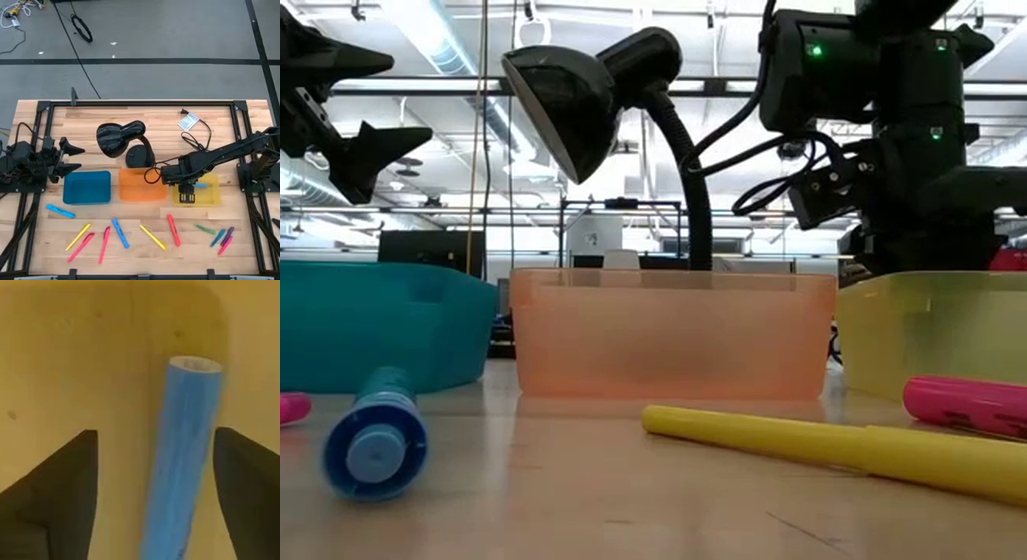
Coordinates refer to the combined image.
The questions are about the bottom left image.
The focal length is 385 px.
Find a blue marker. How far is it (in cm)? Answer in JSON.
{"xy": [179, 448], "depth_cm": 12.5}
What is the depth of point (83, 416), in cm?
13.8
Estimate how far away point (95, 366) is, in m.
0.13
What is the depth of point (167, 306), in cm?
12.5
